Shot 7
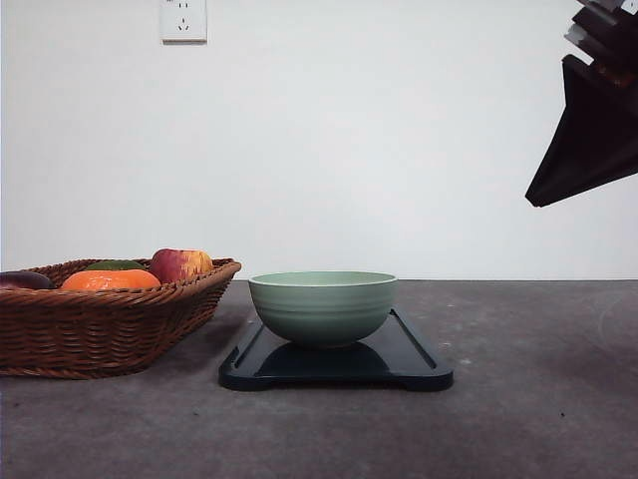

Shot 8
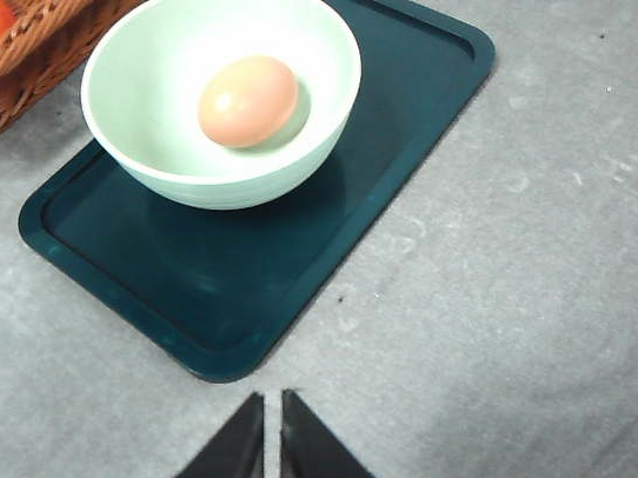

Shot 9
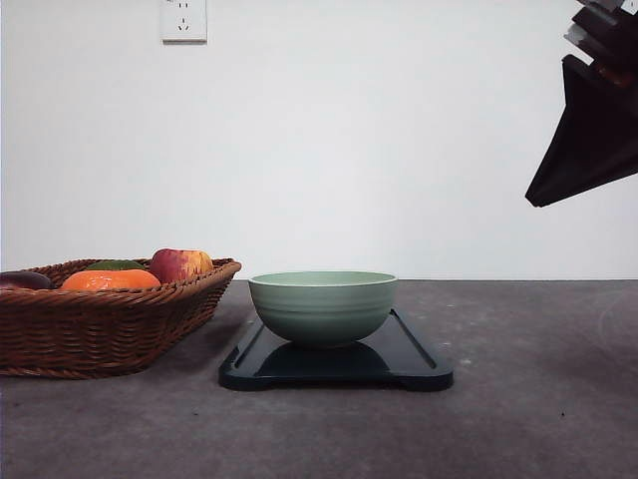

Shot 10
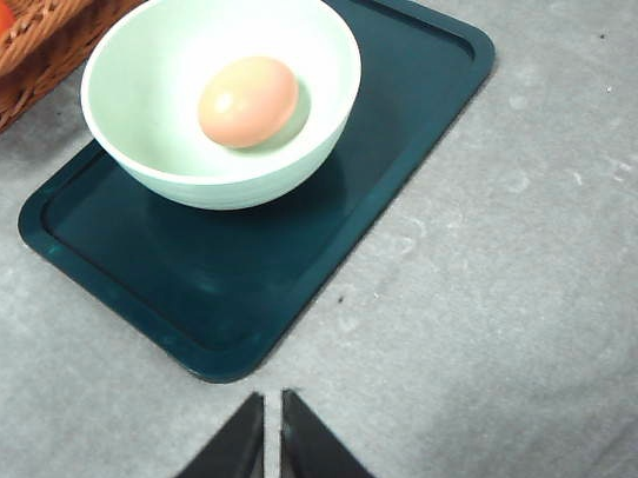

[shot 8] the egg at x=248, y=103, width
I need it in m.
Looks like 0.056 m.
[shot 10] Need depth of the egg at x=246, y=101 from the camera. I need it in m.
Somewhere near 0.273 m.
